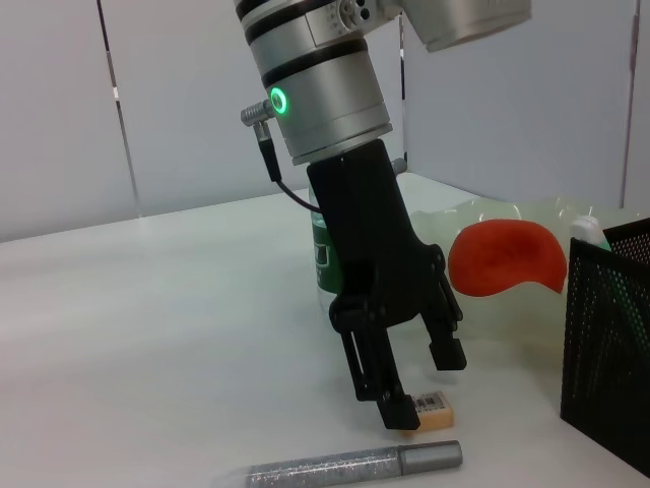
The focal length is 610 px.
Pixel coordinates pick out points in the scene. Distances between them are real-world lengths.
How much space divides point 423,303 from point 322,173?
0.09 metres

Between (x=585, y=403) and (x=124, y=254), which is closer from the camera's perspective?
(x=585, y=403)

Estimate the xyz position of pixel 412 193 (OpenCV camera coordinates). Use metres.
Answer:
(0.111, -0.071, 0.843)

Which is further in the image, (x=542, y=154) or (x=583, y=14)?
(x=542, y=154)

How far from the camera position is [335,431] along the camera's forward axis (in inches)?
14.34

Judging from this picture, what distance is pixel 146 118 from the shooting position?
32.22 inches

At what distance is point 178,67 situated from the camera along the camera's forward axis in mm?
811

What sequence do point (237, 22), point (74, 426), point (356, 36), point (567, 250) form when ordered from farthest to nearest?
point (237, 22), point (567, 250), point (74, 426), point (356, 36)

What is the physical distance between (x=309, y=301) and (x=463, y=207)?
176mm

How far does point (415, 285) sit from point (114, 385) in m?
0.24

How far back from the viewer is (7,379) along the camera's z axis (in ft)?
1.48

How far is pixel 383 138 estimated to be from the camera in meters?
0.94

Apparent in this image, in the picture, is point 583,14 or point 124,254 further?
point 124,254

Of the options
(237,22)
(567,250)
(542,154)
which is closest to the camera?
(567,250)

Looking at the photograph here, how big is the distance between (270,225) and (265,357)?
32.6 cm

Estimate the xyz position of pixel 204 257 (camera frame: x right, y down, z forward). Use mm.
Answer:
(-137, 14, 666)

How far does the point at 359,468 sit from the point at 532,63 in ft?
1.69

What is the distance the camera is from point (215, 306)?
54.4 cm

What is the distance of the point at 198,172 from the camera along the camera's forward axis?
86.5 centimetres

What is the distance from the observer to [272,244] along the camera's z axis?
0.69m

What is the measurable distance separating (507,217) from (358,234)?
302 mm

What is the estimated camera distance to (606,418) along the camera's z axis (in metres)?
0.33

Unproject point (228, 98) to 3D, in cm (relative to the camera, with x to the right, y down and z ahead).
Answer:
(-14.2, -20.1, 84.6)
